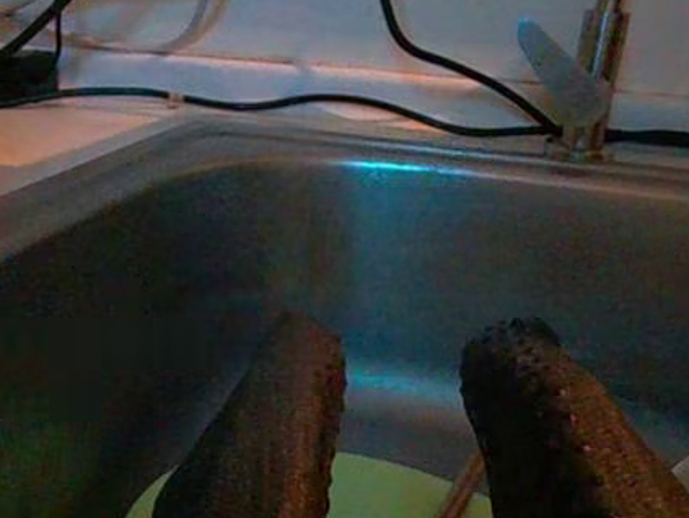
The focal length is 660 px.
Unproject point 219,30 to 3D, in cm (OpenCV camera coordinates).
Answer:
(-9.5, -17.3, 50.2)

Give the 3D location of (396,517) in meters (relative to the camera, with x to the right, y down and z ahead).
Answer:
(0.027, 0.135, 0.335)

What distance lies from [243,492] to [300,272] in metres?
0.358

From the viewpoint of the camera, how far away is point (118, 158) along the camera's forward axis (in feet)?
1.218

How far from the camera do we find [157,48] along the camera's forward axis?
0.516 m

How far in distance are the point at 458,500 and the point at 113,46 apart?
1.390ft

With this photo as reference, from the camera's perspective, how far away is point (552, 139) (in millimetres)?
437

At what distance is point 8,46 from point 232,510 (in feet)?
1.627

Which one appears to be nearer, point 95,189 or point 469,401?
point 469,401

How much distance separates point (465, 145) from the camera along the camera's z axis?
0.425m

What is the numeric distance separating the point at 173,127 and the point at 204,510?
0.398 metres

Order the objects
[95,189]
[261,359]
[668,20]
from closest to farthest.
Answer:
[261,359] < [95,189] < [668,20]

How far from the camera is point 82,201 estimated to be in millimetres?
310

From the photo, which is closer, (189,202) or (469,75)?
(189,202)

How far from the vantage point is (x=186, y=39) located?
1.671 feet

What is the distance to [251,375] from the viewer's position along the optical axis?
0.265ft

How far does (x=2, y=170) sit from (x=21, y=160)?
0.95 inches

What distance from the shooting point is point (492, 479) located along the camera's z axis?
0.291 feet

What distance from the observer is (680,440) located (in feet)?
1.258

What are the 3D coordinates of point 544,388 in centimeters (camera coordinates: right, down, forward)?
(2.4, 1.6, 7.7)

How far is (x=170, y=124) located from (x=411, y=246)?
18.7cm

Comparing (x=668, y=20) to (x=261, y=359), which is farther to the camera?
(x=668, y=20)

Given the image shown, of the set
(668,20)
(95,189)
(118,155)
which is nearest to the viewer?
(95,189)
